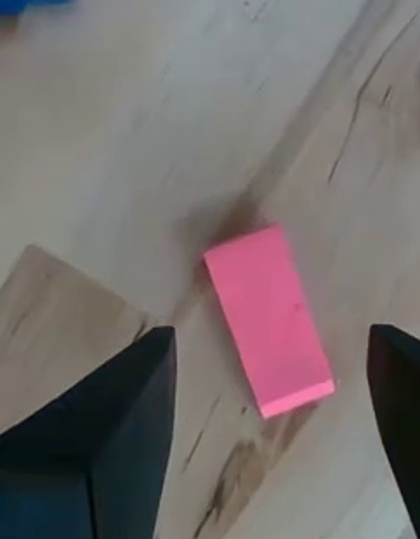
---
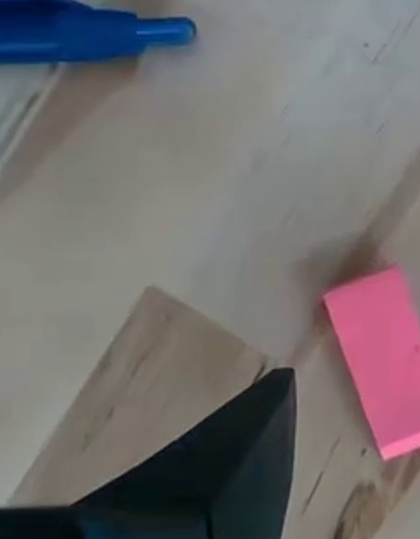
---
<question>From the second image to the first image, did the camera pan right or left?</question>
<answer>right</answer>
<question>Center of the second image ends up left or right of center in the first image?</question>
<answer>left</answer>
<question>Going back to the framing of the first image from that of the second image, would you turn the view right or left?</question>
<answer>right</answer>
